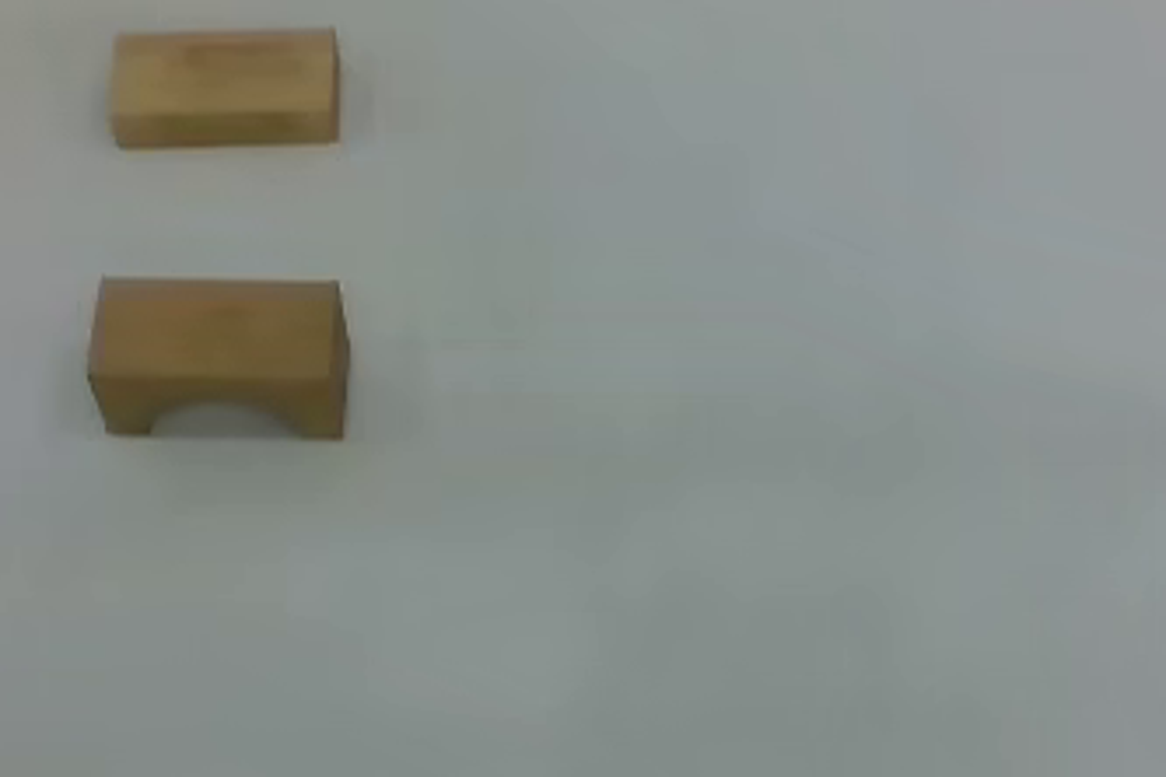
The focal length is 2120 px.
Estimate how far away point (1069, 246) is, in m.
0.58
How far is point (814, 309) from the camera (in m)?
0.57
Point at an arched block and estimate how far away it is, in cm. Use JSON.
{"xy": [218, 351], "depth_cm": 52.9}
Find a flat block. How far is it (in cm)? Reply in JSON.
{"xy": [225, 92], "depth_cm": 58.9}
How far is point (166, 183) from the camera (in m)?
0.59
